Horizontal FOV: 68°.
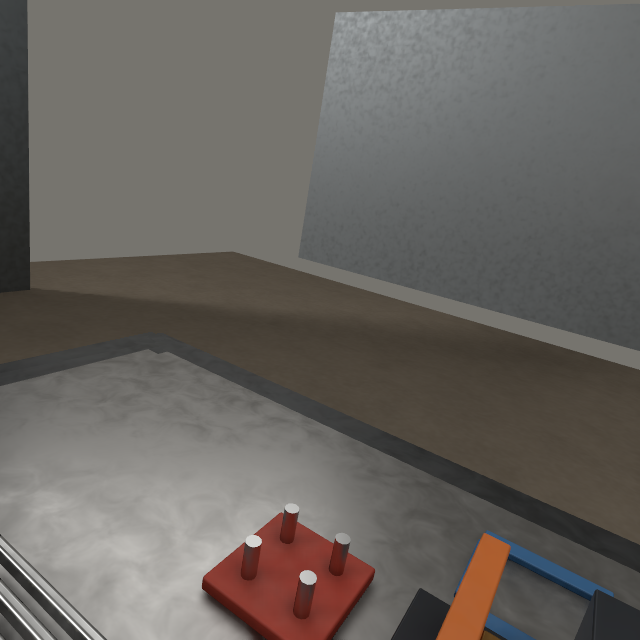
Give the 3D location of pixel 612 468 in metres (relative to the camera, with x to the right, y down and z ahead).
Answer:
(1.658, 0.842, 2.662)

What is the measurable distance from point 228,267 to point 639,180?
4.907 metres

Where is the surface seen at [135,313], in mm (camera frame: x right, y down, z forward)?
(-1502, -53, 3823)

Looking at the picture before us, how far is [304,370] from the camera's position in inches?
128.95

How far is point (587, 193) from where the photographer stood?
5500 millimetres

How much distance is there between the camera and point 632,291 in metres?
5.418

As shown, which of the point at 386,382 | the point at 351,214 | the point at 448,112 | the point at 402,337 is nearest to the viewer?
the point at 386,382

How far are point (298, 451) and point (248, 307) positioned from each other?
370.8 cm

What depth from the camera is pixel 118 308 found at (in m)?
3.871

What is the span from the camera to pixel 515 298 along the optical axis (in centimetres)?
610.2

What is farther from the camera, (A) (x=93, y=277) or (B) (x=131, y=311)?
(A) (x=93, y=277)

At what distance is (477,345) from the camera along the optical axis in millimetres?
4580

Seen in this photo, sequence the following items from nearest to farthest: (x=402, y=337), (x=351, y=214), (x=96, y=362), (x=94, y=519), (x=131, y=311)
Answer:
(x=94, y=519), (x=96, y=362), (x=131, y=311), (x=402, y=337), (x=351, y=214)

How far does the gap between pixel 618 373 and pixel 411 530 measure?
460.8cm

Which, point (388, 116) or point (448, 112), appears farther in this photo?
point (388, 116)

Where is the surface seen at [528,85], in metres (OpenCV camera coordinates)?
(2.507, -2.819, 5.646)

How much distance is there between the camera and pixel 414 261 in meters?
6.747

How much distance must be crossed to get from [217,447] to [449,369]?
3.182 m

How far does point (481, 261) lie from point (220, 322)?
385.3cm

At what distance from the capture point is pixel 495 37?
18.872 ft

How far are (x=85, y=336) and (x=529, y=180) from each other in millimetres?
5258

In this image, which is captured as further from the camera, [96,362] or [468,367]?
[468,367]

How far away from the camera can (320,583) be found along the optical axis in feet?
1.913
